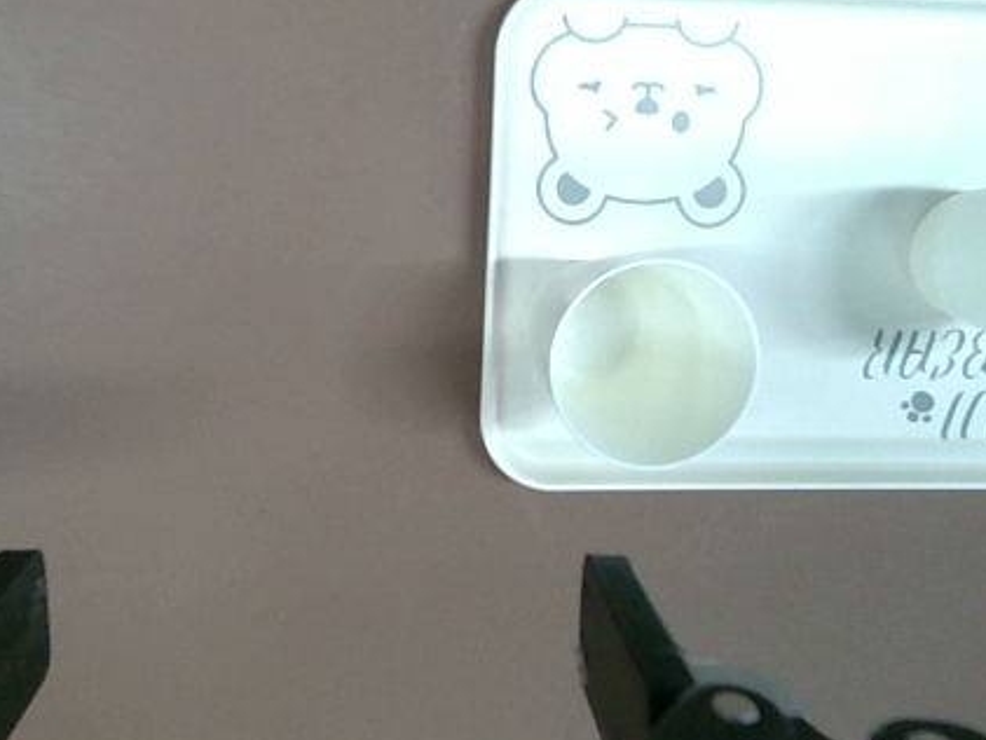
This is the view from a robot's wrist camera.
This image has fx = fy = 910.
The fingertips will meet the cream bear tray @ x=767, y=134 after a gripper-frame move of 18.6 centimetres right, 9.7 centimetres up and 24.6 centimetres forward.
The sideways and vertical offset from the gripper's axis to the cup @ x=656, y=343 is 13.7 centimetres right and 0.5 centimetres up.
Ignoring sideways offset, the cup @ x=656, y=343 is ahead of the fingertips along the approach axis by 23.9 centimetres.
